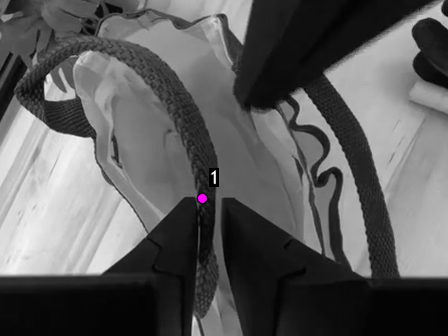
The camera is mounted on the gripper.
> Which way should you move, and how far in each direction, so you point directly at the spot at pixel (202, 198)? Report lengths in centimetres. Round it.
Left by 0 cm, up by 1 cm
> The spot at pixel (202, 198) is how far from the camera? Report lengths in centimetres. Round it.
10 cm
